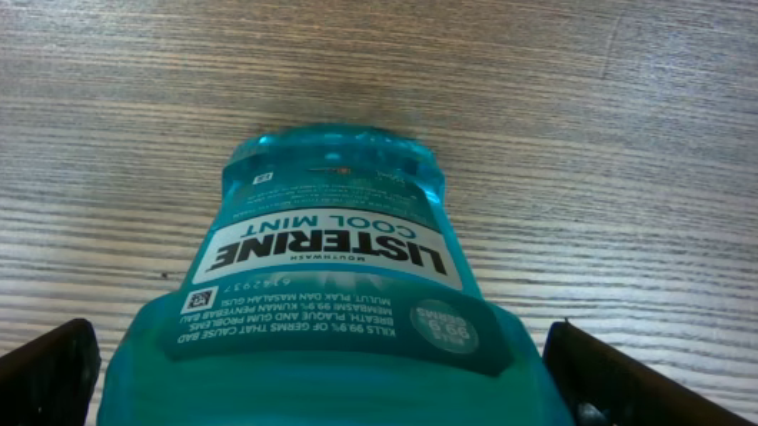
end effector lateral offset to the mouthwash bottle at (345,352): right 4 mm
